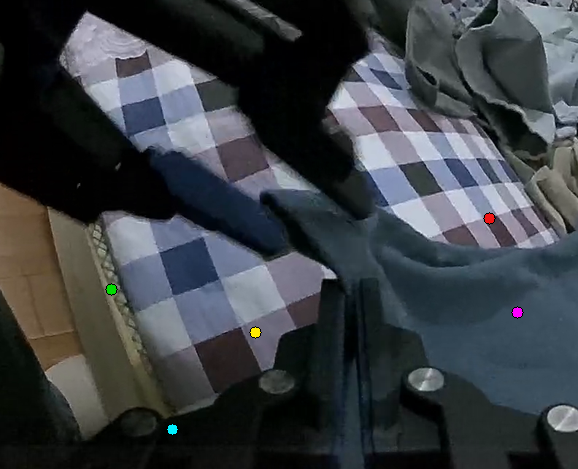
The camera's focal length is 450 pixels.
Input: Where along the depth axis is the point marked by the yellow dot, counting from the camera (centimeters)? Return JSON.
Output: {"result_cm": 20.1}
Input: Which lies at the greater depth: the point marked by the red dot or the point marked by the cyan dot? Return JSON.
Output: {"result": "point marked by the red dot"}
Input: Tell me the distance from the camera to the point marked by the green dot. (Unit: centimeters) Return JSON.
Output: {"result_cm": 21.3}
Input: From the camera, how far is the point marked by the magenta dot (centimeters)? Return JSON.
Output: {"result_cm": 22.3}
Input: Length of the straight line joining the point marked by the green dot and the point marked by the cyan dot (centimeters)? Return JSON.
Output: {"result_cm": 15.6}
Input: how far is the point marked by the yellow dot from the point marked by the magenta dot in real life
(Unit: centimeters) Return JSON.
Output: {"result_cm": 14.1}
